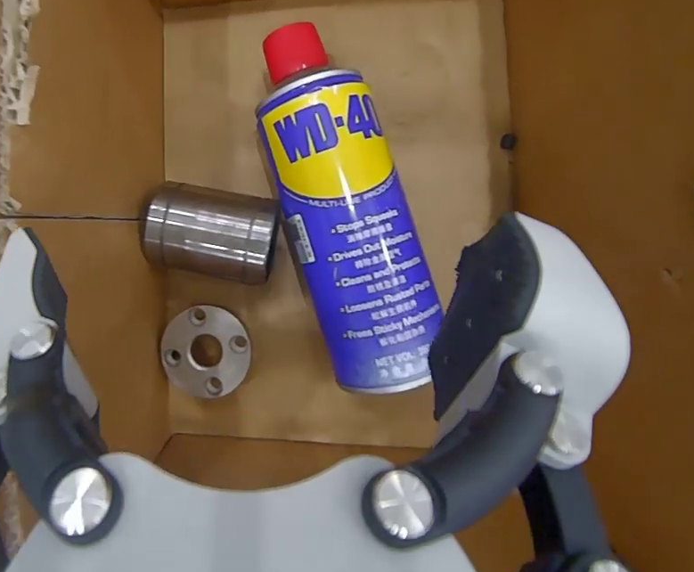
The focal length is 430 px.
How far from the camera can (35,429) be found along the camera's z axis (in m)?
0.06

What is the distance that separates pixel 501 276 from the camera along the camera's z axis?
9.3cm

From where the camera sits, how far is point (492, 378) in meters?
0.08

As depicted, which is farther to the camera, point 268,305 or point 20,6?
point 268,305

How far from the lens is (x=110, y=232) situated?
0.19 meters

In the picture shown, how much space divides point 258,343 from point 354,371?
0.08 meters

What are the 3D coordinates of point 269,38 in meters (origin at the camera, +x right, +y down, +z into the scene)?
(-0.042, -0.133, 0.212)

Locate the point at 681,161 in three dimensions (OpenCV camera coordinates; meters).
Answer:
(0.111, -0.041, 0.155)

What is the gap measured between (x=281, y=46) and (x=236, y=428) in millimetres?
237

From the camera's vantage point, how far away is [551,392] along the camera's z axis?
77 mm

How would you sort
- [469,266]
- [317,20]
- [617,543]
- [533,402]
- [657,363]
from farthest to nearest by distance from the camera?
[317,20] → [617,543] → [657,363] → [469,266] → [533,402]

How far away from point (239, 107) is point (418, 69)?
11.7 centimetres

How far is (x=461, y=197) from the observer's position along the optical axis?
0.28m

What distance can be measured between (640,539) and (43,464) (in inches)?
8.52

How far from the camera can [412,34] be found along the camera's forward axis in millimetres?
260

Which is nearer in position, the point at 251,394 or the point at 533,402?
the point at 533,402

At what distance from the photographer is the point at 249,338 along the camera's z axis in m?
0.26

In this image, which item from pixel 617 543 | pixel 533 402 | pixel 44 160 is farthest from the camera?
pixel 617 543

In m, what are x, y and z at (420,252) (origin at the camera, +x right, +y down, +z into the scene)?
(0.035, -0.016, 0.230)

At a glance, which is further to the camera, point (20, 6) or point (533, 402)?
point (20, 6)

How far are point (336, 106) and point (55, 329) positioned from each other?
0.17 metres

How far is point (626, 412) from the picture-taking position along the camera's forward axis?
197 mm
